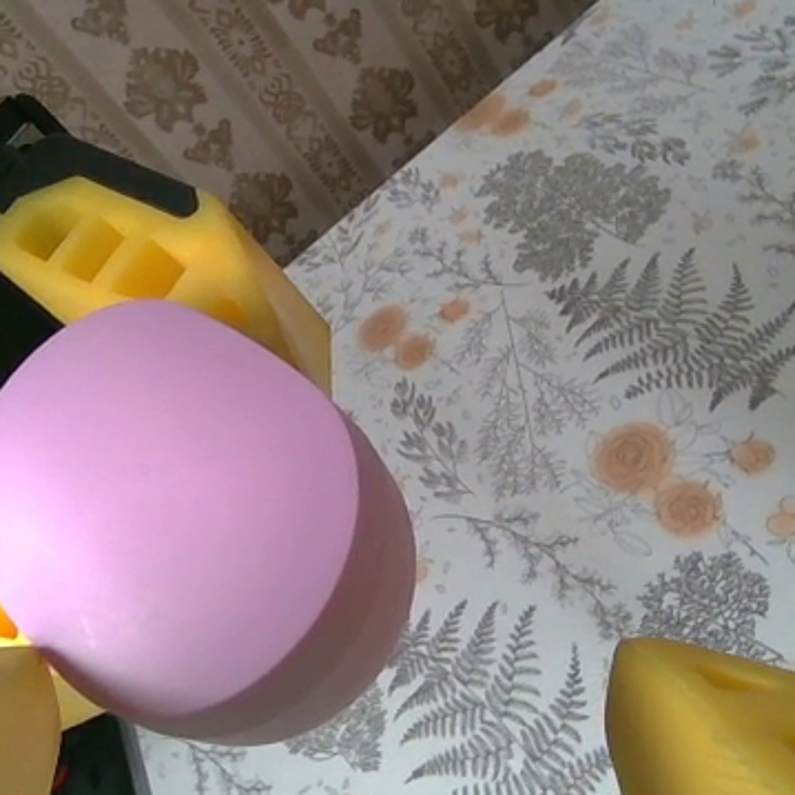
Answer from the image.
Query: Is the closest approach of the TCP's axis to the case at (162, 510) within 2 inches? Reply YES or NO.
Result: YES.
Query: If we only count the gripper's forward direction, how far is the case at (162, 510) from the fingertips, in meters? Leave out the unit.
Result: 0.007
